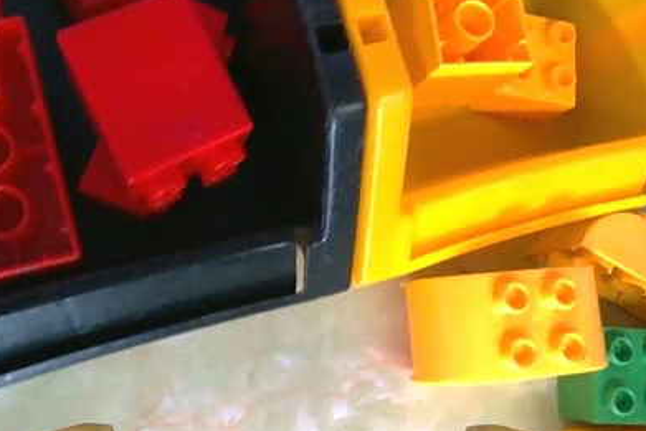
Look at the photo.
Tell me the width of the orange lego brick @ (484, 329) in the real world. 30 mm.
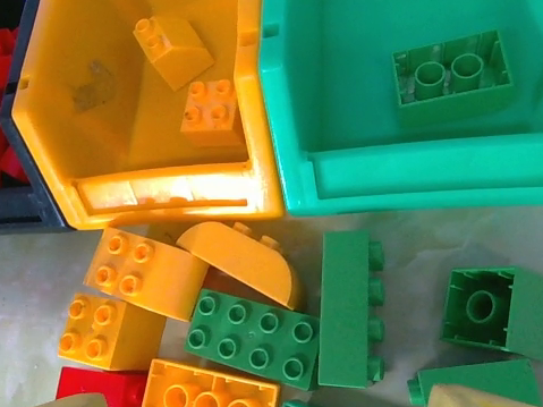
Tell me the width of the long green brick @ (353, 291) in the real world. 20 mm.
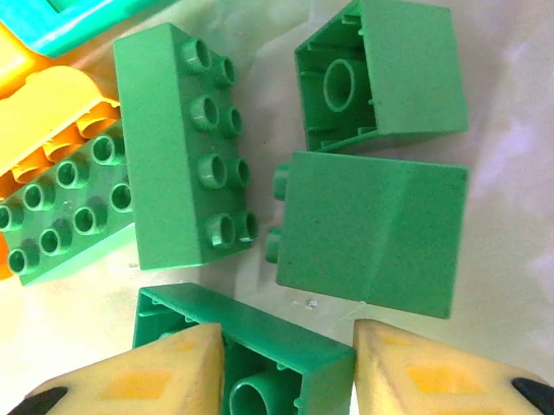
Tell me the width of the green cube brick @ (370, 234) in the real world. 37 mm.
